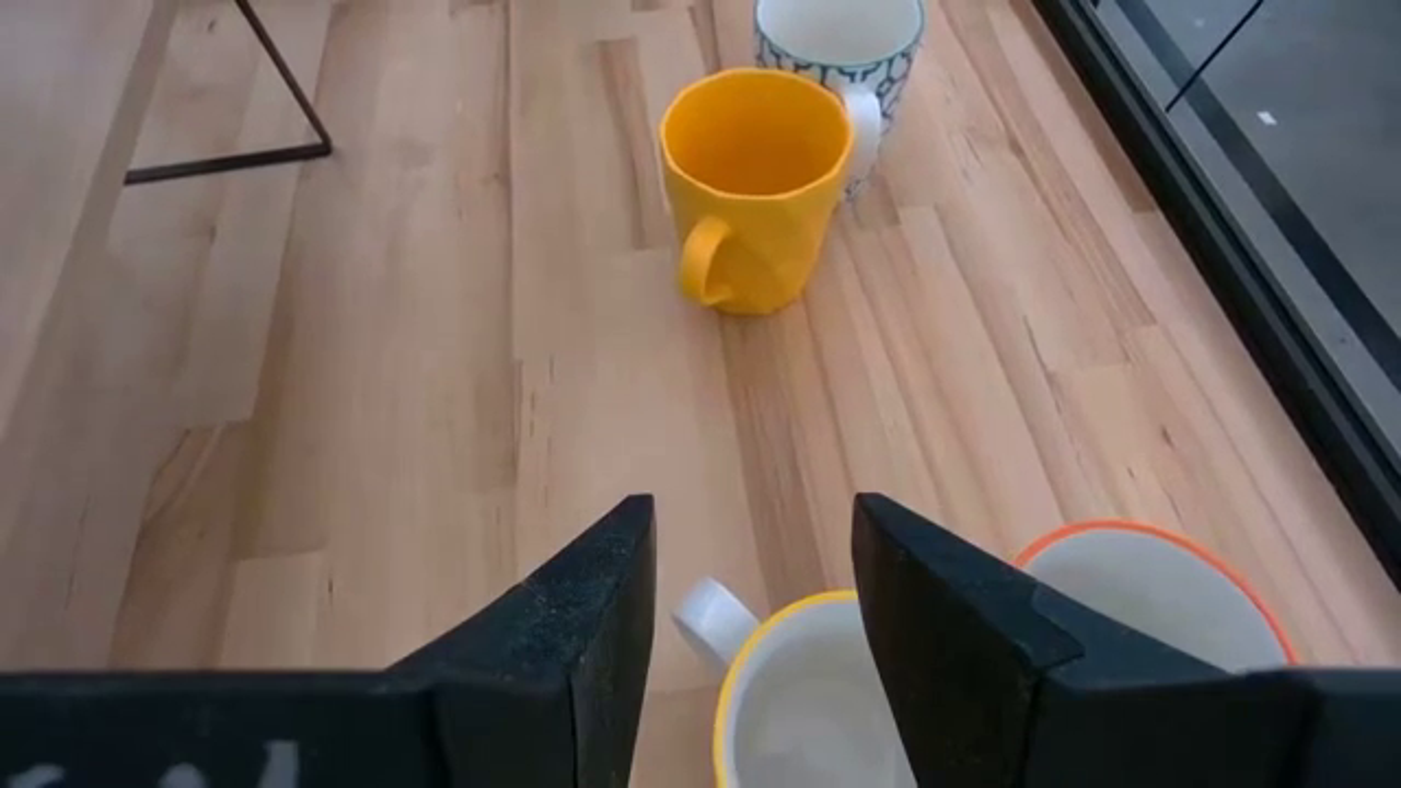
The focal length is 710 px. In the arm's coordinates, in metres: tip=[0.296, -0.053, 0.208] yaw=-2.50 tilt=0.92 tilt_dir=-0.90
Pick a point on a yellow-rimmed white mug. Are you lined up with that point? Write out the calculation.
Yellow-rimmed white mug: pixel (804, 723)
Going straight down, the gripper lands at: (752, 666)
Gap right in the image: about 0.020 m
Gap up in the image: about -0.009 m
Image right, in the arm's axes = (cos(yaw), sin(yaw)) = (cos(-2.50), sin(-2.50)) = (-0.801, -0.598)
Image up, in the arm's axes = (-sin(yaw), cos(yaw)) = (0.598, -0.801)
Move = gap right * image right + gap up * image up = 0.020 * (-0.801, -0.598) + (-0.009) * (0.598, -0.801) = (-0.021, -0.005) m
New position = tip + move = (0.296, -0.053) + (-0.021, -0.005) = (0.275, -0.058) m
Length of the move = sqrt((-0.021)^2 + (-0.005)^2) = 0.022 m
Lined up (within 0.02 m)? 0.022 >= 0.02, so no
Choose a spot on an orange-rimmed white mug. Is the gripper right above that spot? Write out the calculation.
Orange-rimmed white mug: pixel (1121, 565)
Going straight down, the gripper lands at: (752, 666)
Gap right in the image: about 0.121 m
Gap up in the image: about 0.032 m
Image right, in the arm's axes = (cos(yaw), sin(yaw)) = (cos(-2.50), sin(-2.50)) = (-0.801, -0.598)
Image up, in the arm's axes = (-sin(yaw), cos(yaw)) = (0.598, -0.801)
Move = gap right * image right + gap up * image up = 0.121 * (-0.801, -0.598) + 0.032 * (0.598, -0.801) = (-0.078, -0.098) m
New position = tip + move = (0.296, -0.053) + (-0.078, -0.098) = (0.218, -0.151) m
Length of the move = sqrt((-0.078)^2 + (-0.098)^2) = 0.125 m
Lined up (within 0.02 m)? 0.125 >= 0.02, so no
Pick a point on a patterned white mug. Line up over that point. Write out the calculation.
Patterned white mug: pixel (843, 42)
Going straight down, the gripper lands at: (752, 666)
Gap right in the image: about 0.057 m
Gap up in the image: about 0.297 m
Image right, in the arm's axes = (cos(yaw), sin(yaw)) = (cos(-2.50), sin(-2.50)) = (-0.801, -0.598)
Image up, in the arm's axes = (-sin(yaw), cos(yaw)) = (0.598, -0.801)
Move = gap right * image right + gap up * image up = 0.057 * (-0.801, -0.598) + 0.297 * (0.598, -0.801) = (0.132, -0.272) m
New position = tip + move = (0.296, -0.053) + (0.132, -0.272) = (0.428, -0.325) m
Length of the move = sqrt(0.132^2 + (-0.272)^2) = 0.302 m
Lined up already (within 0.02 m)? 0.302 >= 0.02, so no
